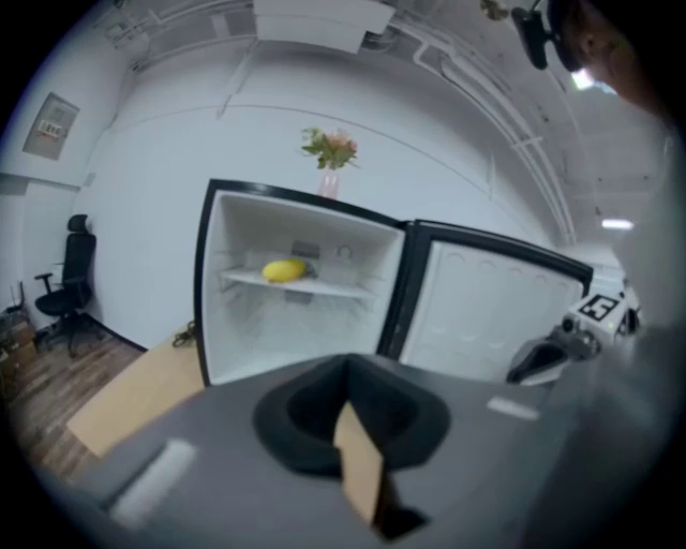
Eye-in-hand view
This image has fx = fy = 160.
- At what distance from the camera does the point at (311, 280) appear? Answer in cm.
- approx. 43.5 cm
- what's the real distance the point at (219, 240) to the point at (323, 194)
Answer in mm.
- approx. 275 mm
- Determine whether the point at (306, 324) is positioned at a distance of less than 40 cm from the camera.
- no
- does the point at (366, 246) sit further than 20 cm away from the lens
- yes
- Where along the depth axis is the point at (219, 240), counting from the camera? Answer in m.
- approx. 0.267 m
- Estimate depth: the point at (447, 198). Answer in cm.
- approx. 114.5 cm
